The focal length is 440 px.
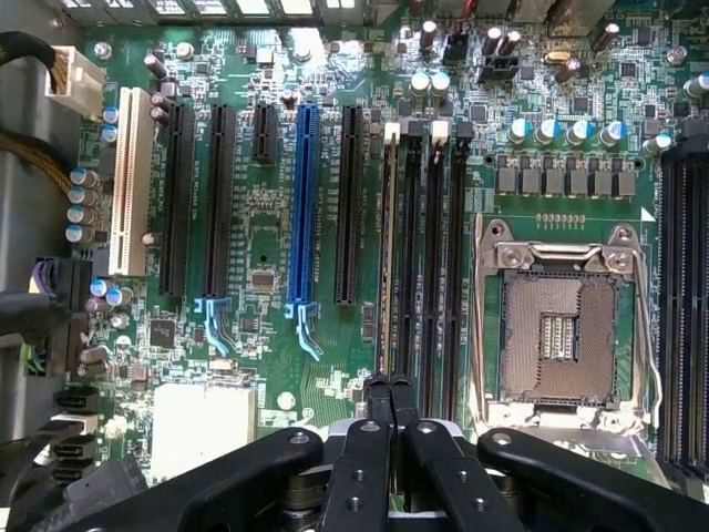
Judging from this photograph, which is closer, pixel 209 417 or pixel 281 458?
pixel 281 458

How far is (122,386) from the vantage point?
207mm

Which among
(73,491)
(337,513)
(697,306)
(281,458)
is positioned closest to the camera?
(337,513)

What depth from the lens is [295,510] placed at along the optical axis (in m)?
0.10

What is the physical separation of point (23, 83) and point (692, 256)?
0.990 ft

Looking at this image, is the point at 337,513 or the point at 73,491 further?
the point at 73,491

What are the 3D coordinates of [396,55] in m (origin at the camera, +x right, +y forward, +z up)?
(0.020, 0.204, 0.101)

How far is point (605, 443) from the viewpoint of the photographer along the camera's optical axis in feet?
0.61

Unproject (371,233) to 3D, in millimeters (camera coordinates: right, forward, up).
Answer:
(8, 201, 17)

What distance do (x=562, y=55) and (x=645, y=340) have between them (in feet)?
0.43

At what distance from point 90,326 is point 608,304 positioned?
0.789 ft

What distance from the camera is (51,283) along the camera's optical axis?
0.18 m

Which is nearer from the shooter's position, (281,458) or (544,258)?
(281,458)

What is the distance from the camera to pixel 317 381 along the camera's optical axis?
0.20m

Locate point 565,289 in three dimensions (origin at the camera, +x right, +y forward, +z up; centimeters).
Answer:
(9.4, 19.2, -0.8)

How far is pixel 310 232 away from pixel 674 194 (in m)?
0.16

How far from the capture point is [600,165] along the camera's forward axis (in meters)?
0.20

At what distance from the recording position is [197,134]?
0.21 meters

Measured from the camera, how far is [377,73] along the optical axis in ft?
0.67

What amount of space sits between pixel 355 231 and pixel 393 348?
0.183 ft

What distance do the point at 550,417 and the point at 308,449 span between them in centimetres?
13.4

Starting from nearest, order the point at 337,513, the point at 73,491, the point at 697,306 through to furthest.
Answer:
the point at 337,513 < the point at 73,491 < the point at 697,306

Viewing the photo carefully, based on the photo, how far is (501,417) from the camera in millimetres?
190
